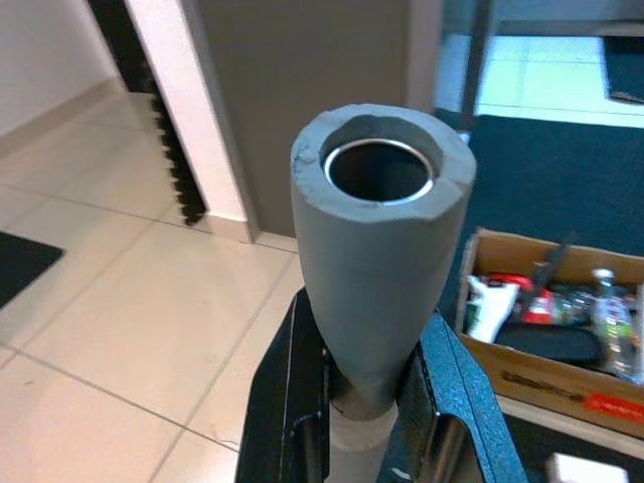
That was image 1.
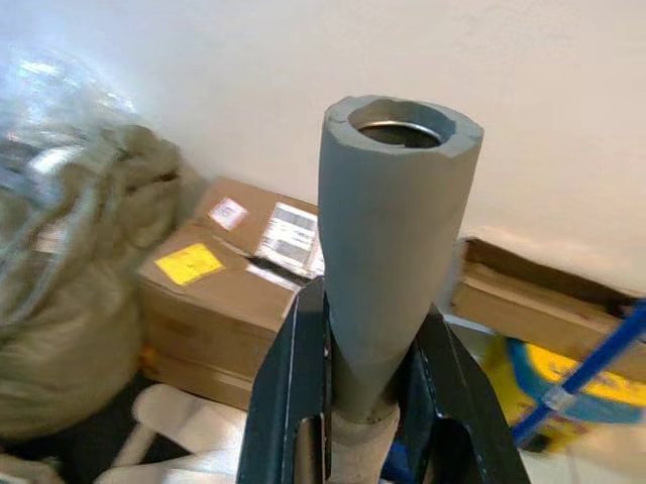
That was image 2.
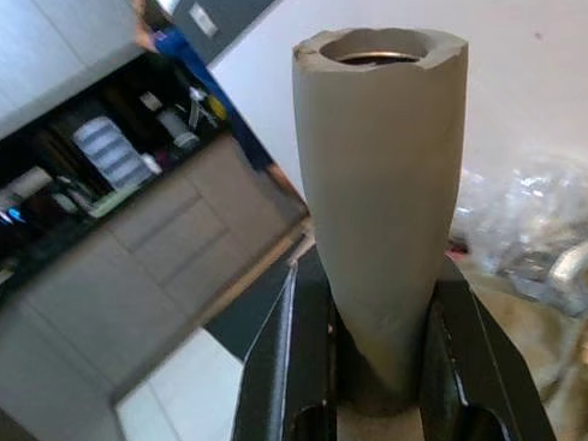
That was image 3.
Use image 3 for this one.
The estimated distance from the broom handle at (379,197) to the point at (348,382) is 3.4cm.
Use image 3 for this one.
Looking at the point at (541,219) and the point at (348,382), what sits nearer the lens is the point at (348,382).
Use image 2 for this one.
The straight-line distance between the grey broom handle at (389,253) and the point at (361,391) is 3.3cm.
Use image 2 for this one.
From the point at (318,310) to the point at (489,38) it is 65.5cm.
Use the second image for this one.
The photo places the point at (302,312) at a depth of 7.8cm.
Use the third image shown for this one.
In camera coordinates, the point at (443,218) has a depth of 6.8cm.
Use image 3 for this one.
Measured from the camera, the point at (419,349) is 8.0cm away.
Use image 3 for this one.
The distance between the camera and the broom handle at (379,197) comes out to 6.4cm.
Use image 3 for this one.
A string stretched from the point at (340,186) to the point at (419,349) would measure 3.3cm.
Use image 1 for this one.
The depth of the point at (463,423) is 6.6cm.
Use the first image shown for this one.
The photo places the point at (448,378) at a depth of 7.1cm.
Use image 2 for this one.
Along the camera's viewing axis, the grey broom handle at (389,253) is 6.1cm out.
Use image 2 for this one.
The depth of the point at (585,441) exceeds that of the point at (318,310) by 83.1cm.
